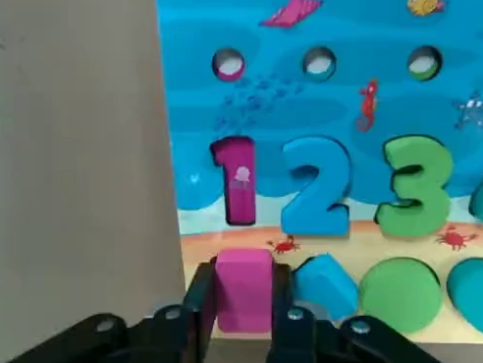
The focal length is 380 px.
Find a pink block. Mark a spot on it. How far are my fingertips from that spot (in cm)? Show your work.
Where the fingertips would meet: at (245, 283), depth ≈ 15.6 cm
Pink block: at (242, 268), depth ≈ 13.8 cm
Forward = object depth − fingertip depth = 13.8 − 15.6 = -1.8 cm
Right of the fingertips ≈ 0.0 cm
Down from the fingertips ≈ -1.2 cm
Distance = √(forward² + right² + down²) = √((-1.8)² + 0.0² + (-1.2)²) = 2.2 cm
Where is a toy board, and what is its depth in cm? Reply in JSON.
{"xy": [372, 83], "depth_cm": 12.3}
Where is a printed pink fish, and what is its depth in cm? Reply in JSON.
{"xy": [299, 7], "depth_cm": 11.6}
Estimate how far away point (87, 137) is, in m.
0.154
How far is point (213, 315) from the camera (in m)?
0.138
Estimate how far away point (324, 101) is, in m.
0.126
